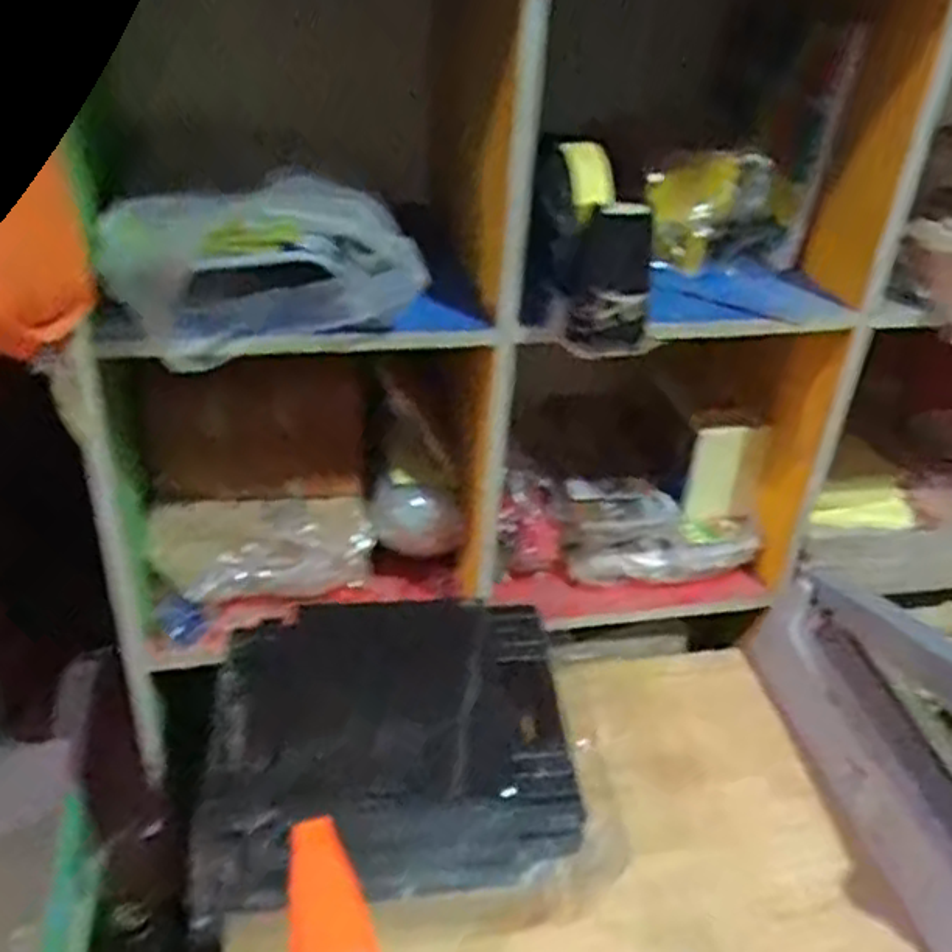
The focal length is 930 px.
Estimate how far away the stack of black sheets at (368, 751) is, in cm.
69.2
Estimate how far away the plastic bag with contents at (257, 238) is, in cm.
63.4
